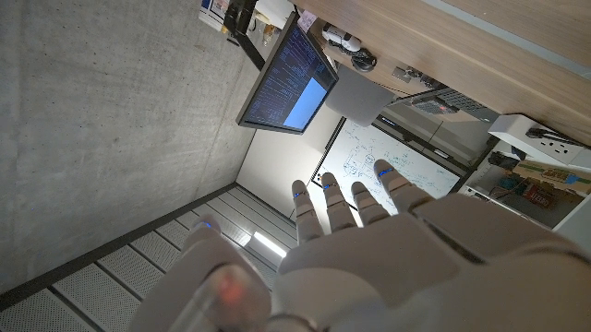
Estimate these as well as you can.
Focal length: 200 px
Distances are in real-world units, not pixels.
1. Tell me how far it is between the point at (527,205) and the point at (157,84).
approx. 2.86 metres
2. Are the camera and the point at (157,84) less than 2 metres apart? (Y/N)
Y
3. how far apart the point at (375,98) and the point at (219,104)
approx. 1.25 metres
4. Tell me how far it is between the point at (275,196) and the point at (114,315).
approx. 1.81 metres
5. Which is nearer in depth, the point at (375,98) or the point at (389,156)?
the point at (375,98)
